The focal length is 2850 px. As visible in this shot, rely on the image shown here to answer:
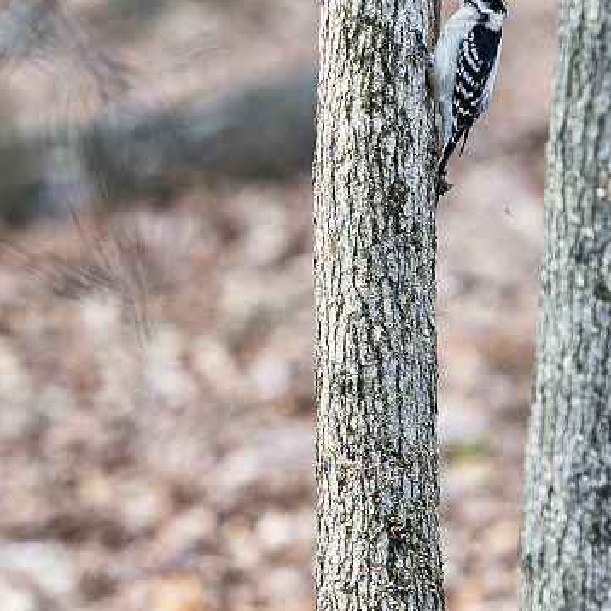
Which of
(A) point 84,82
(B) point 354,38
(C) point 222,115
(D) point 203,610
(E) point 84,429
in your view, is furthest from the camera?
(C) point 222,115

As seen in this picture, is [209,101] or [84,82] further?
[209,101]

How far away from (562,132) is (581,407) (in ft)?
1.88

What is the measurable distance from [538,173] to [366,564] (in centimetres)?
1100

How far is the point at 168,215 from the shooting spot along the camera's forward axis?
1646 cm

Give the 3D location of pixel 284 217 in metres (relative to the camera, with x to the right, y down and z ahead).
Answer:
(-0.12, -0.50, 16.34)

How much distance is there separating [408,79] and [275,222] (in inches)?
417

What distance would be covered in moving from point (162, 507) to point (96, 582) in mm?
1015

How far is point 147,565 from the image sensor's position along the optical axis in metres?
11.5

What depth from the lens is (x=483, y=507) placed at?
39.4 feet

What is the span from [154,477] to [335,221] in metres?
6.99

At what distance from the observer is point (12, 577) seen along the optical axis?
11279 mm

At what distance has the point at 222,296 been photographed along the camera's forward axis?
15.1 metres

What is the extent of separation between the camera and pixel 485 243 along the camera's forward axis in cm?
1584

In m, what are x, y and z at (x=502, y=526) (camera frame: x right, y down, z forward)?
(0.81, 0.91, 11.76)

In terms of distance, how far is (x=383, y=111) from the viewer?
566 centimetres

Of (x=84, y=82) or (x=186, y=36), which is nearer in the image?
(x=84, y=82)

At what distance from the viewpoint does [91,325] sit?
14883mm

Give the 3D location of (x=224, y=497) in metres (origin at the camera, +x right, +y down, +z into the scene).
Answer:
(-0.35, 0.83, 12.33)

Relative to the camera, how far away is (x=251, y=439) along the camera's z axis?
1306 cm

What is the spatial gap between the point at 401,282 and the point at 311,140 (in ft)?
37.7

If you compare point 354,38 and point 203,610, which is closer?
point 354,38

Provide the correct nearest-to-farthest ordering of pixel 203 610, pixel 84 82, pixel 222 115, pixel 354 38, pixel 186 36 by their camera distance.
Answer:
pixel 354 38, pixel 84 82, pixel 203 610, pixel 222 115, pixel 186 36
